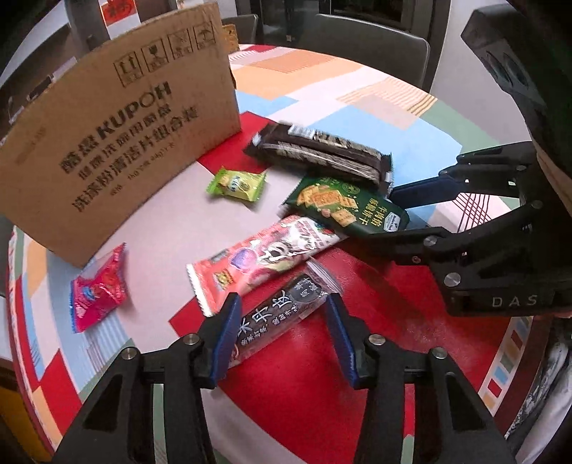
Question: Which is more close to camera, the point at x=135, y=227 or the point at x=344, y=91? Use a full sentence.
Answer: Looking at the point at x=135, y=227 and the point at x=344, y=91, the camera sits closer to the point at x=135, y=227.

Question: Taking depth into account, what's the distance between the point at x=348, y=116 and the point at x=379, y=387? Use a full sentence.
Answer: The Euclidean distance from the point at x=348, y=116 to the point at x=379, y=387 measures 0.266 metres.

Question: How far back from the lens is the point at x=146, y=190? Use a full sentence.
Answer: From the viewpoint of this photo, the point at x=146, y=190 is 0.171 metres away.

